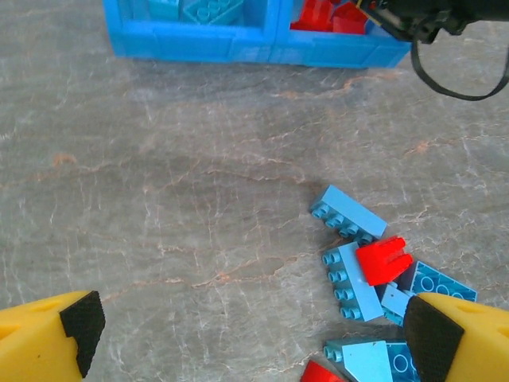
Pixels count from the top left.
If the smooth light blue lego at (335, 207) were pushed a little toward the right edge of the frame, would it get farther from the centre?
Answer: Yes.
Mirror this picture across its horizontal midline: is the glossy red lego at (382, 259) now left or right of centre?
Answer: Right.
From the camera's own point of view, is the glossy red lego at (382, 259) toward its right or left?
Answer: Right.
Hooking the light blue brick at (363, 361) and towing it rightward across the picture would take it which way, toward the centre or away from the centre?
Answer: Away from the centre.
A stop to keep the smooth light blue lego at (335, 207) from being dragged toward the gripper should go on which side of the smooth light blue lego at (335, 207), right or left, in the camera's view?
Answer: Left.
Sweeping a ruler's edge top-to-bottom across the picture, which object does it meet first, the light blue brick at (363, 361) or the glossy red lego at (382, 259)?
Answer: The glossy red lego.
